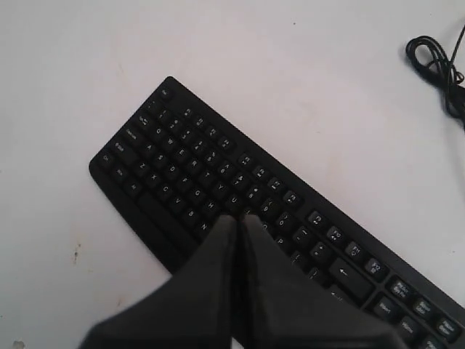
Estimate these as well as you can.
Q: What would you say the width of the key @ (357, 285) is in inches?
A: It's about 0.6 in across.
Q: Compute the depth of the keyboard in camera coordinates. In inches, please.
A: 14.1 in, roughly.
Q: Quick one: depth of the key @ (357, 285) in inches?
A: Around 11.1 in.
